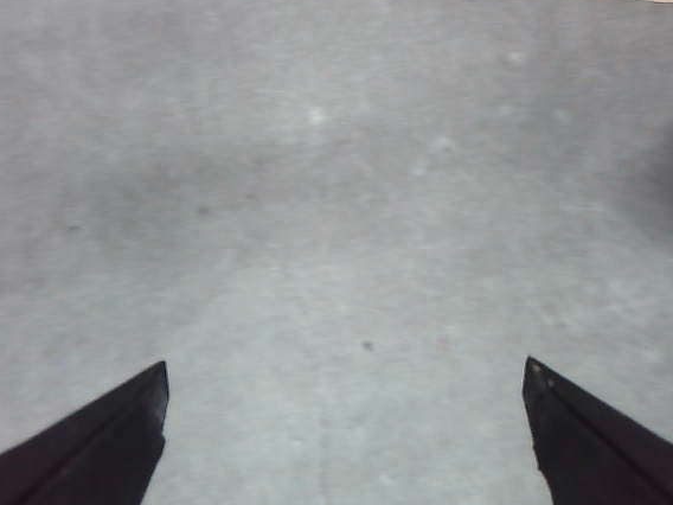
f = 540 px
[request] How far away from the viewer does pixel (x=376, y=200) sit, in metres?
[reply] 0.317 m.
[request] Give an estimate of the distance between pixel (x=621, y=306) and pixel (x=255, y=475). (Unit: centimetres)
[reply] 23.2 cm.
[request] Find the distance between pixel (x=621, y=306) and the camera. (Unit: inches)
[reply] 12.4 in.
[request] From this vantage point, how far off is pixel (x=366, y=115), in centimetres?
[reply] 32.0 cm.
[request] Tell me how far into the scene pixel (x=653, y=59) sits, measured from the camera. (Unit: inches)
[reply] 12.8 in.
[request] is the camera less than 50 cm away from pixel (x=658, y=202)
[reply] Yep.
